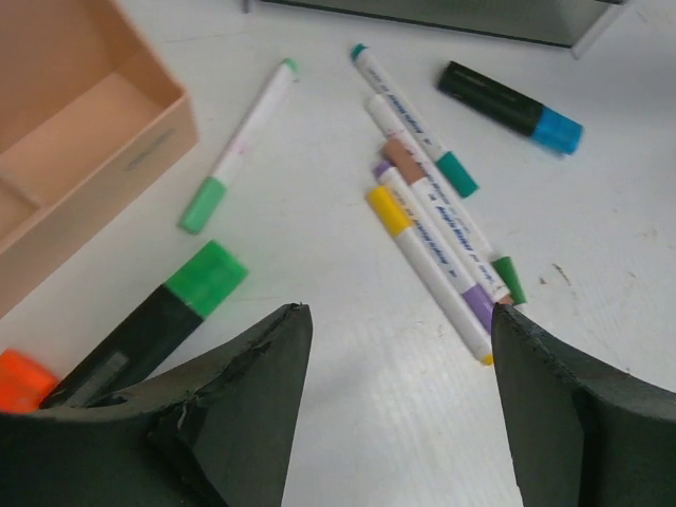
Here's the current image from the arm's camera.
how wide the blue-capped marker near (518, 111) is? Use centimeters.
Around 2.3 cm, I'd say.

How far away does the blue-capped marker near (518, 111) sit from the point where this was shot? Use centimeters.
Around 30.6 cm.

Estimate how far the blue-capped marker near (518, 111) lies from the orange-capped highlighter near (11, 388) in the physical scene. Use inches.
They're about 12.1 in apart.

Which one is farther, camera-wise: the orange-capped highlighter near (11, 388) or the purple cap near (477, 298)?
The purple cap is farther.

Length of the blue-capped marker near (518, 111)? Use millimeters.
About 104 mm.

